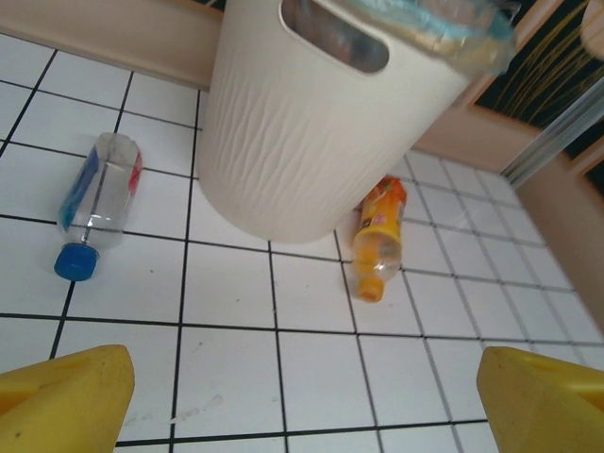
**Question:** Under the convention that brightness falls off with distance from the lens in a depth image, which object shows up more dimly, the yellow-labelled bottle at column 376, row 244 or the blue cap at column 76, row 260?
**Answer:** the yellow-labelled bottle

**Question:** In pixel coordinates, is x of the yellow-labelled bottle at column 376, row 244 minus x of the blue cap at column 76, row 260 negative or positive?
**Answer:** positive

**Question:** Relative to the yellow-labelled bottle at column 376, row 244, does the blue cap at column 76, row 260 belong to the foreground or the background of the shot?
**Answer:** the foreground

**Question:** In a mirrored, selfie-style preview of this shot, which way from the blue cap at column 76, row 260 is the yellow-labelled bottle at column 376, row 244: right or left?
**Answer:** left

